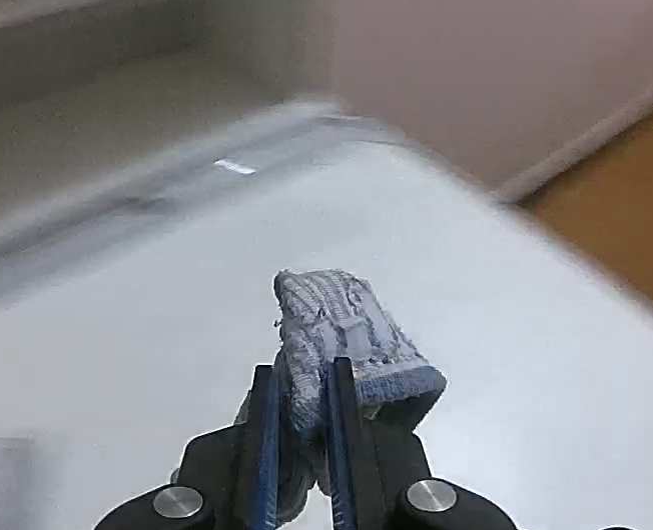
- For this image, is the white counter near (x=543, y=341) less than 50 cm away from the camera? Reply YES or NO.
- YES.
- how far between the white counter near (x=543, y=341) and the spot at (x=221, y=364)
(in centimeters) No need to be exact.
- About 17 cm apart.
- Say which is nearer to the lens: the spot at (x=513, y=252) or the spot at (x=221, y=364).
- The spot at (x=221, y=364) is nearer the lens.
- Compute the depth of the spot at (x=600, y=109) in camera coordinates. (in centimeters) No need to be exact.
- That's 146 cm.
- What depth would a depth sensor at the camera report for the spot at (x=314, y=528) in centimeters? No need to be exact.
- Roughly 24 cm from the viewpoint.
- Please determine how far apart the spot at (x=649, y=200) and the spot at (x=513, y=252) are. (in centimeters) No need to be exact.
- Just about 138 cm.
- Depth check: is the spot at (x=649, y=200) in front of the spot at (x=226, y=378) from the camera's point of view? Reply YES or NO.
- NO.
